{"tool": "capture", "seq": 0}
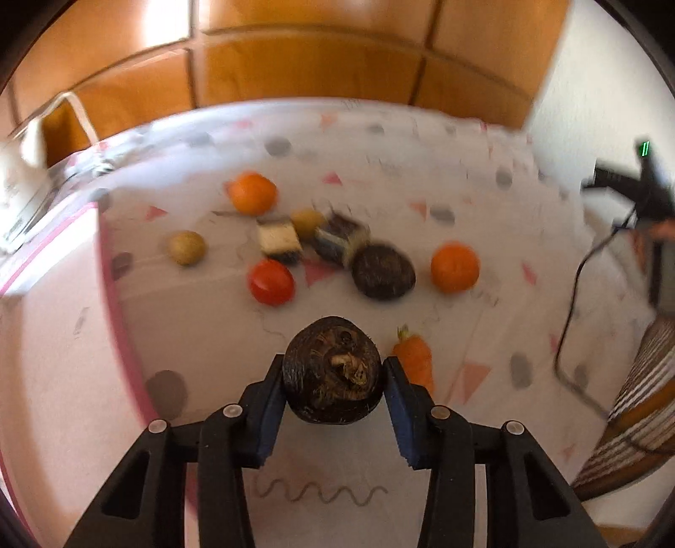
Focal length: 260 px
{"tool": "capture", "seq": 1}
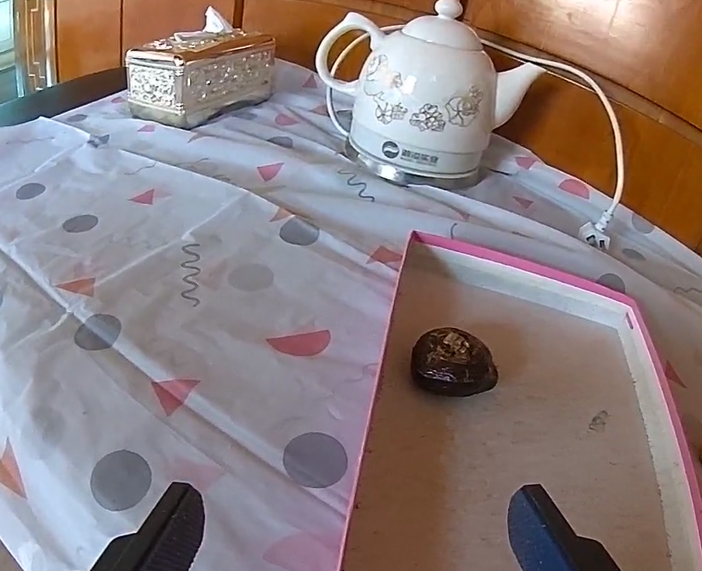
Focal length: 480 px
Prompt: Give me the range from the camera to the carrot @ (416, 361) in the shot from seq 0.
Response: About 13.6 cm from the camera.

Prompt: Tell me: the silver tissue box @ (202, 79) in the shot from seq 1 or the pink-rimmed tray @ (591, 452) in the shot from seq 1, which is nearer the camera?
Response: Looks like the pink-rimmed tray.

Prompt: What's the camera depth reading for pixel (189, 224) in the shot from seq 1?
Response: Close to 35.8 cm.

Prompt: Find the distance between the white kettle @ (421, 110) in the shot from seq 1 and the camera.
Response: 42.8 cm.

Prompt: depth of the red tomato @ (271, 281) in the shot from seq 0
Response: I'd estimate 14.5 cm.

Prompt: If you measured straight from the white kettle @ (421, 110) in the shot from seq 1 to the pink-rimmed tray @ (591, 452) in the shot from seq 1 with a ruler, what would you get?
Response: 33.0 cm

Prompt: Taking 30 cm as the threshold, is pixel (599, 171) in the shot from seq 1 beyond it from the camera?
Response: yes

